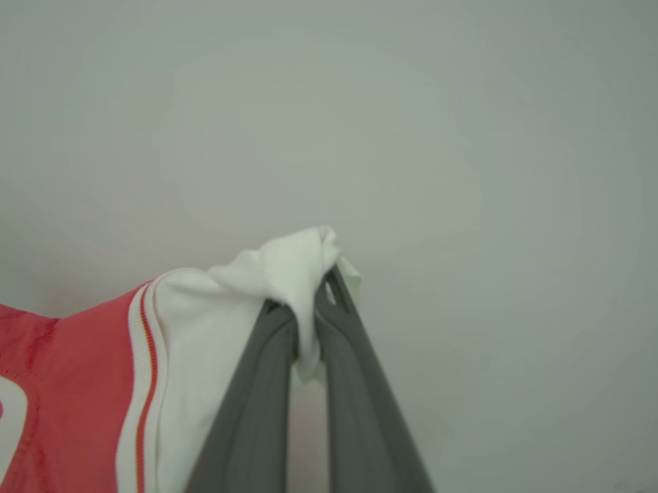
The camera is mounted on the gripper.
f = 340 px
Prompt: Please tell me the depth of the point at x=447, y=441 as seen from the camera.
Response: about 34.9 cm

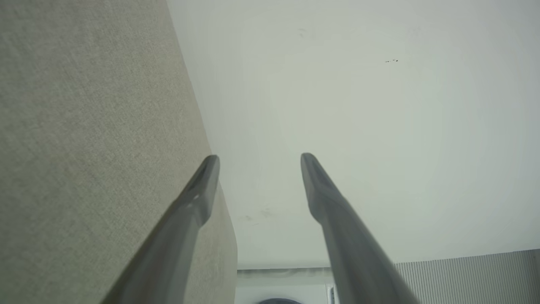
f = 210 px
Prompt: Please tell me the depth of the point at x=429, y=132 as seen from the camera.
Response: about 71.9 cm

